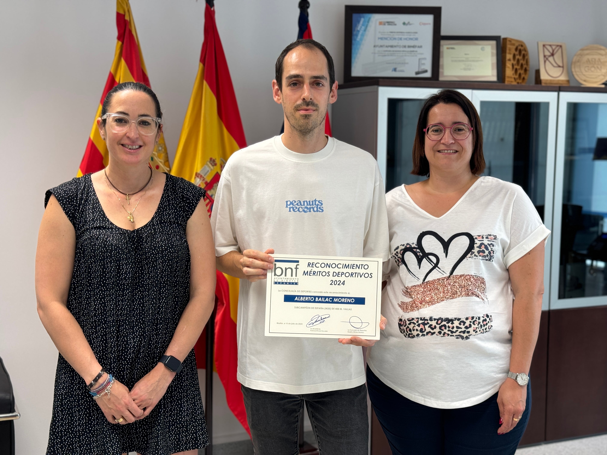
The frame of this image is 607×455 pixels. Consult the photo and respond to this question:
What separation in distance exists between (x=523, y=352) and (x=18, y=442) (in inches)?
93.7

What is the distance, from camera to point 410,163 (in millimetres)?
2762

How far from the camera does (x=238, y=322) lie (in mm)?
1717

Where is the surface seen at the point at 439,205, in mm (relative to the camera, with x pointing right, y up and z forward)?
(429, 71, 1691)

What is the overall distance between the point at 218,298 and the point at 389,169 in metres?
1.05

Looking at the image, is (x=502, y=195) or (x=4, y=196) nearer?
(x=502, y=195)

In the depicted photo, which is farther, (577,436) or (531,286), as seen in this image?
(577,436)

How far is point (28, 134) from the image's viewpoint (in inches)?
98.1

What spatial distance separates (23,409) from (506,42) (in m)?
3.09

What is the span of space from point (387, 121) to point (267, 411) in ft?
5.05

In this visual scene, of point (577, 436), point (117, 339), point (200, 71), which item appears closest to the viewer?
point (117, 339)

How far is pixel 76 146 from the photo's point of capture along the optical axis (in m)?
2.57

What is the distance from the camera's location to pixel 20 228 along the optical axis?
8.26 feet

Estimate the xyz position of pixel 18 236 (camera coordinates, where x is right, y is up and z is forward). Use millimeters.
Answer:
(-1338, -43, 2518)

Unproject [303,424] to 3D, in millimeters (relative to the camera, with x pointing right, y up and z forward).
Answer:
(-2, -1071, 2914)

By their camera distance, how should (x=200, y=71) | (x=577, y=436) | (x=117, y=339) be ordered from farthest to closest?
(x=577, y=436) → (x=200, y=71) → (x=117, y=339)

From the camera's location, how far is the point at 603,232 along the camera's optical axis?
311 centimetres

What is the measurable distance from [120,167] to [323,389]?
34.7 inches

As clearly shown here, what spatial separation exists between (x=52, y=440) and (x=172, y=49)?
1894 millimetres

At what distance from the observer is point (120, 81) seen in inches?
90.7

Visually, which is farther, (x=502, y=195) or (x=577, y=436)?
(x=577, y=436)

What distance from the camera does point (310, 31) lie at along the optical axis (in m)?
2.53

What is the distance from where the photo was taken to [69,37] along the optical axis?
250cm
